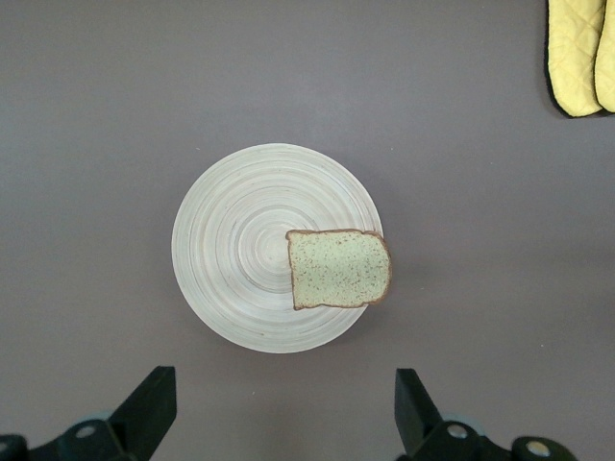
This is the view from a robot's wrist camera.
(1) Is the gripper pointing at the bread at [340, 268] tightly enough, meaning within 30 mm? Reply YES or NO.
Solution: NO.
(2) how to center the jaws on the plate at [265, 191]? left or right, up or down, how much
Solution: Left 55 mm and up 91 mm.
